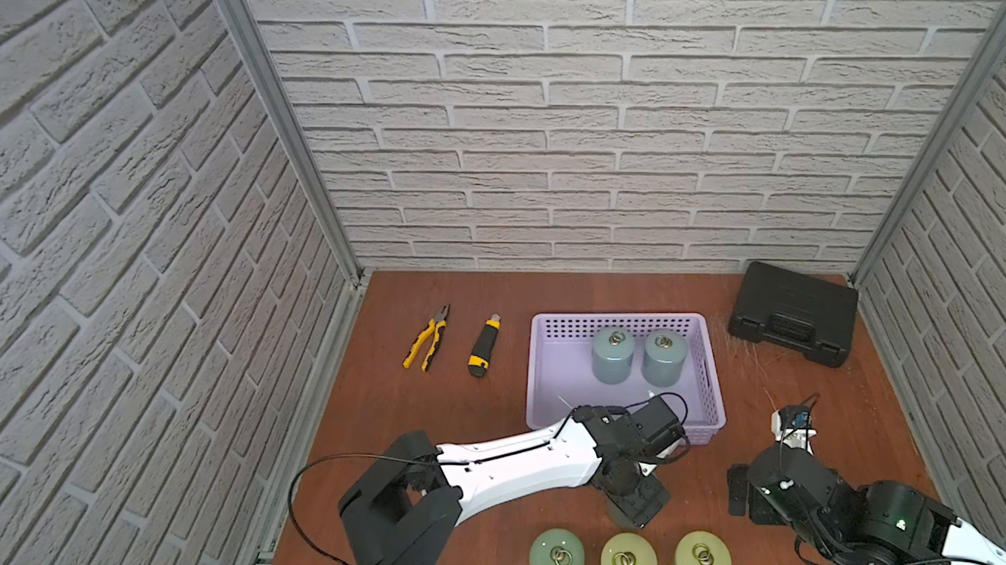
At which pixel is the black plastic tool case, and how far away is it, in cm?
(816, 315), 108.6 cm
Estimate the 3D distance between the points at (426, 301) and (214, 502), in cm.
53.5
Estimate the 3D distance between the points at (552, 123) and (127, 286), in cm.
68.4
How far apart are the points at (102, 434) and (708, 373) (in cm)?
86.7
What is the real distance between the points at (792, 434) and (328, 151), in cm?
95.9
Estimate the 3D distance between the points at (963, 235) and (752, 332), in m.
0.396
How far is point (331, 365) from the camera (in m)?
1.103
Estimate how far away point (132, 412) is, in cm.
65.0
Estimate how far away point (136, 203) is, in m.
0.644
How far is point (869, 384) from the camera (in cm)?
105.0
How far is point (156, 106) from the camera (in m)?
0.678
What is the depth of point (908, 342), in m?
1.101
